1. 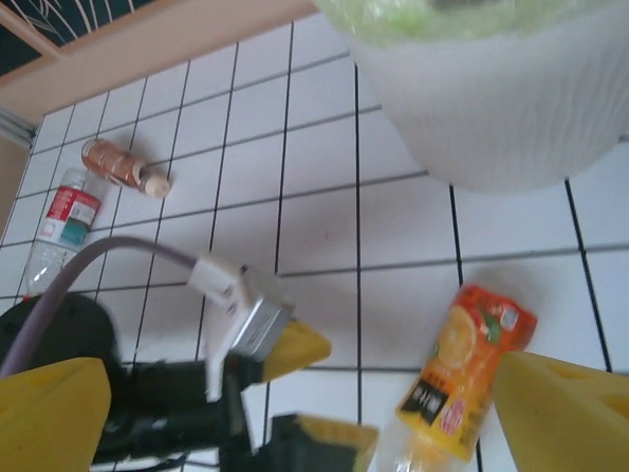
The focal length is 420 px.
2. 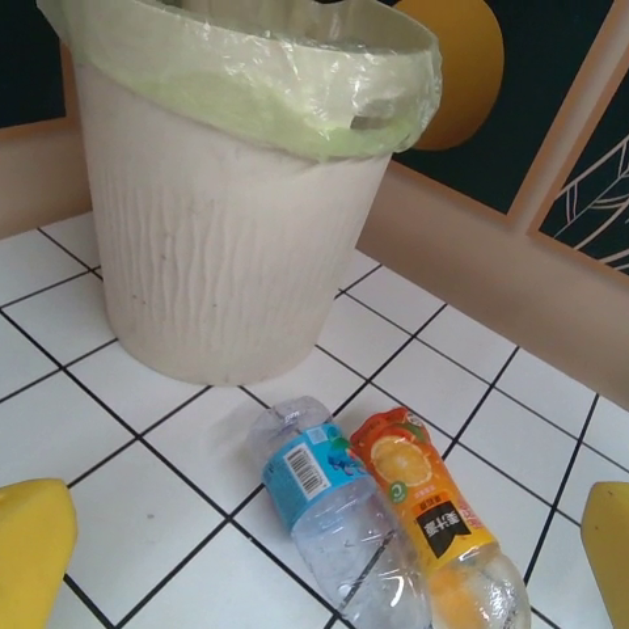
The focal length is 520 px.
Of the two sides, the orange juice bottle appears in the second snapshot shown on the right.
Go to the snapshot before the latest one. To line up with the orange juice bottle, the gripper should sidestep right.
